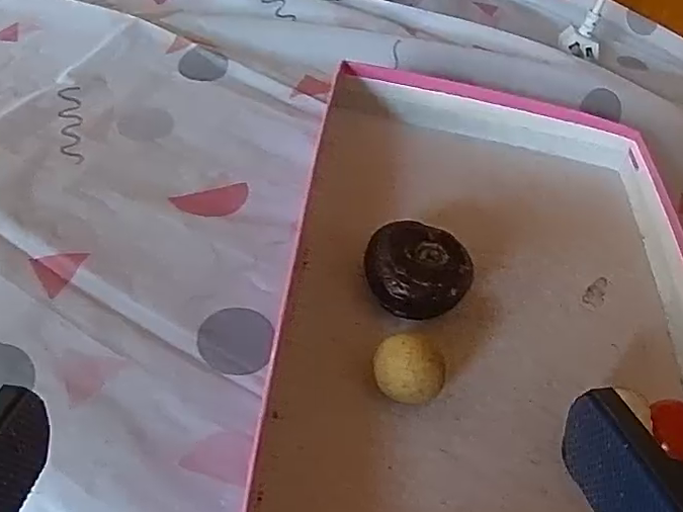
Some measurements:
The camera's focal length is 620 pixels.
For someone standing behind the camera and facing the same way, is the red tomato seen at (x=678, y=427) to their left or right of the dark round fruit seen at (x=420, y=271)?
Right.
If the red tomato seen at (x=678, y=427) is to end up where the yellow-green fruit seen at (x=409, y=367) is now, must it go right or left in the camera view?
Left.
If a horizontal line sweeps down the photo from its top edge, which would it touch first, the dark round fruit seen at (x=420, y=271) or the yellow-green fruit seen at (x=409, y=367)?
The dark round fruit.
With a dark bar growing down from the image's top, would the dark round fruit seen at (x=420, y=271) stay uncovered longer than the yellow-green fruit seen at (x=409, y=367)?
No.
